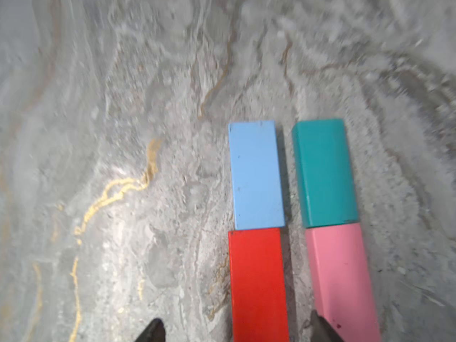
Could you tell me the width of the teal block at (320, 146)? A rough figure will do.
3 centimeters
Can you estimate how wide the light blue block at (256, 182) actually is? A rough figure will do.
3 centimeters
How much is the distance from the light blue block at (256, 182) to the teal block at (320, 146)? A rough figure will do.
4 centimeters
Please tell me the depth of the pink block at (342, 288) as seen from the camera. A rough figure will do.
13 centimeters
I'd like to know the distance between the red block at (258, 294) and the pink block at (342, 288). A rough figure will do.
5 centimeters
